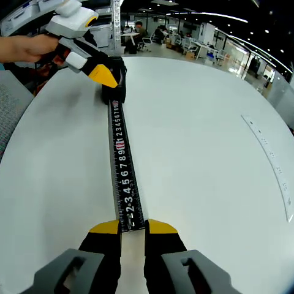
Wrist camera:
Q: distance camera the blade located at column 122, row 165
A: Around 14.1 centimetres.
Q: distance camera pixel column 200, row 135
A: Around 20.3 centimetres.
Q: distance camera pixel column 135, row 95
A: Around 25.2 centimetres.
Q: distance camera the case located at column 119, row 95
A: Around 21.7 centimetres.
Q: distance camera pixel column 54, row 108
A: Around 21.6 centimetres.
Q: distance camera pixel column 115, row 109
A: Around 20.3 centimetres.
